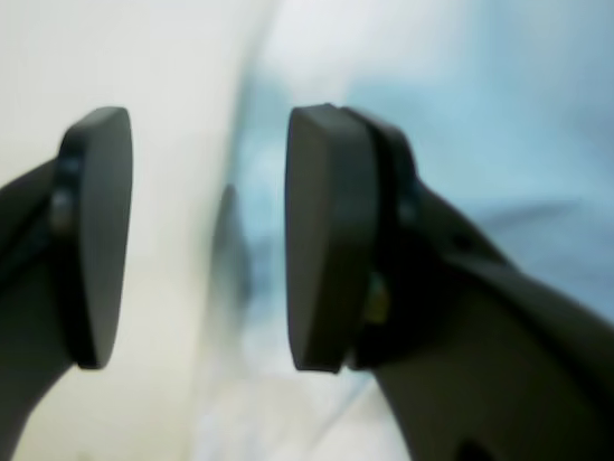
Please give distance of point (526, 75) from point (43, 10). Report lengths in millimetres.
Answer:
Looks like 141 mm.
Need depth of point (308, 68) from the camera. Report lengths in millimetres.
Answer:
It's roughly 172 mm from the lens.
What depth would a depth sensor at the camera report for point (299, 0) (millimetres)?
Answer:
Somewhere near 168 mm.
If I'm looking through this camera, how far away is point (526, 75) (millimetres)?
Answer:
Roughly 167 mm from the viewpoint.
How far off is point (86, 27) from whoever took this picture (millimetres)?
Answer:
Approximately 174 mm.
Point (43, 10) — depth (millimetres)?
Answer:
Point (43, 10) sits about 174 mm away.
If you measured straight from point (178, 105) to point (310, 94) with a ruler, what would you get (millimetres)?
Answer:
My estimate is 39 mm.
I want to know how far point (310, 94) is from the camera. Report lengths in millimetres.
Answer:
173 mm from the camera.
